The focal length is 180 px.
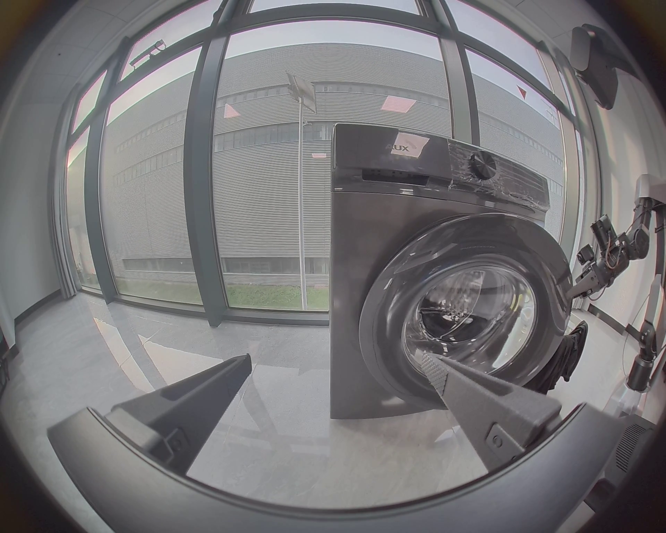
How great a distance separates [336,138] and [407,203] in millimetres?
166

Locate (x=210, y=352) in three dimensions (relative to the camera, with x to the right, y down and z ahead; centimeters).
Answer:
(-64.7, 45.6, 79.2)

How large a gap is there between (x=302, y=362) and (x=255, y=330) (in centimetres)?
39.3

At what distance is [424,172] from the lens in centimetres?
26.7

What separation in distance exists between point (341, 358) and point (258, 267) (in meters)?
0.817

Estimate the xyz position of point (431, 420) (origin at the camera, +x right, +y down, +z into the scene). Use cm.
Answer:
(36.4, 56.7, 48.3)

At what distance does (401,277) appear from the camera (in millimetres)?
320

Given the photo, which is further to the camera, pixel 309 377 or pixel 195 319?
pixel 195 319

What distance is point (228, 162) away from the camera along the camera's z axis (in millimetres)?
843

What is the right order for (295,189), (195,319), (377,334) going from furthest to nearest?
(195,319)
(295,189)
(377,334)

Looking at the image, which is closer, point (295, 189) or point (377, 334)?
point (377, 334)

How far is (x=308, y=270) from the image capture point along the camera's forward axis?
1.046m

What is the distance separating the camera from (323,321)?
1071mm

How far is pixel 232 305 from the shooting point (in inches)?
44.42

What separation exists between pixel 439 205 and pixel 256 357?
0.954 m

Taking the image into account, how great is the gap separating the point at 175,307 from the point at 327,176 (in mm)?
1413

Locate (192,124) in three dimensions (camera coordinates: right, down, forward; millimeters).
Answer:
(-725, -738, 627)

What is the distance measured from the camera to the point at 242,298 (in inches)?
43.76

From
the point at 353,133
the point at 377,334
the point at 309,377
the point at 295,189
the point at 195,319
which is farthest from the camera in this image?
the point at 195,319

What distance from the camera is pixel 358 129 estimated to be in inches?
10.18

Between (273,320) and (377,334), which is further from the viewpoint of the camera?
(273,320)

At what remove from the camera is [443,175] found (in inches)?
10.55

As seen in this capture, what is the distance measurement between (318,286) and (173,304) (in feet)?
3.842
